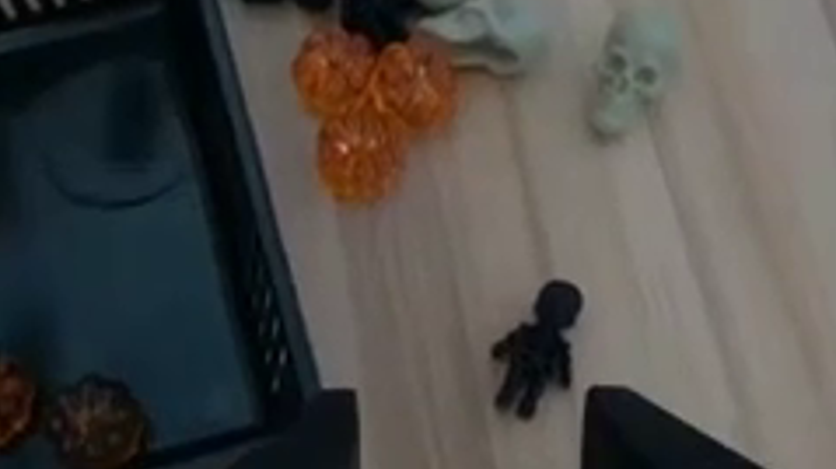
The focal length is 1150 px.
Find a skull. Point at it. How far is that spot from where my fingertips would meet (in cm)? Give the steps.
Where the fingertips would meet: at (465, 440), depth ≈ 10.9 cm
Skull: at (638, 64), depth ≈ 30.1 cm
Forward = object depth - fingertip depth = 30.1 - 10.9 = 19.2 cm
Right of the fingertips ≈ 6.4 cm
Down from the fingertips ≈ -6.6 cm
Total distance = √(forward² + right² + down²) = √(19.2² + 6.4² + (-6.6)²) = 21.3 cm
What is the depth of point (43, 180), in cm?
30.6
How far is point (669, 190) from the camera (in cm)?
30.3
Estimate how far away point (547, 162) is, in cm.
30.6
